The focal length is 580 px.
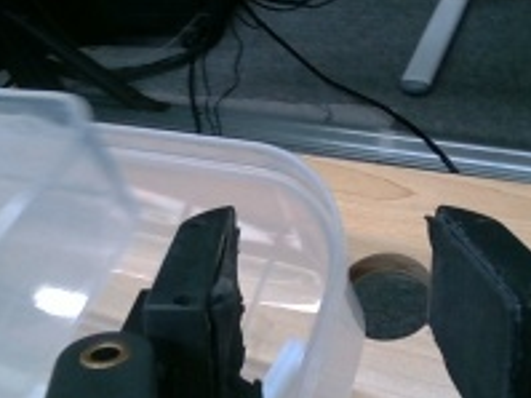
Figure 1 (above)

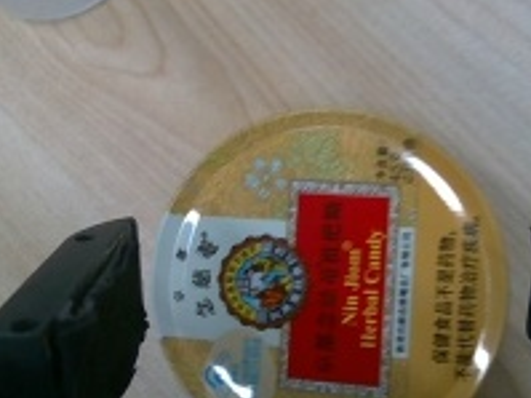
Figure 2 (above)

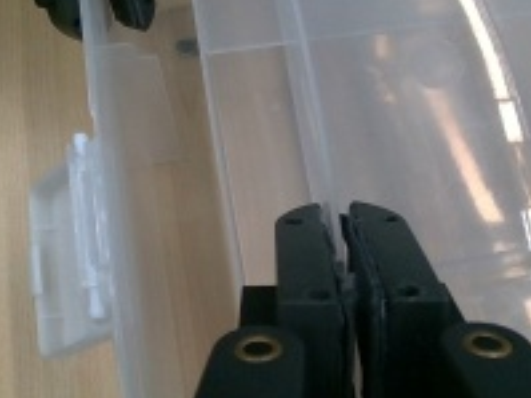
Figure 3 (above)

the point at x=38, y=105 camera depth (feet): 1
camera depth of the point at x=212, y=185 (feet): 1
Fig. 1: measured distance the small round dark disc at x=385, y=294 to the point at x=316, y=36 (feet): 5
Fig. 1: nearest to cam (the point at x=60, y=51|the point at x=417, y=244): point at x=417, y=244
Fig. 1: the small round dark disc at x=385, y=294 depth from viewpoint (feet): 1
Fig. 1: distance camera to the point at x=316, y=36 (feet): 5
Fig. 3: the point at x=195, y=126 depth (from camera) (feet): 1
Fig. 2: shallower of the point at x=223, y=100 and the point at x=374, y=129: point at x=374, y=129
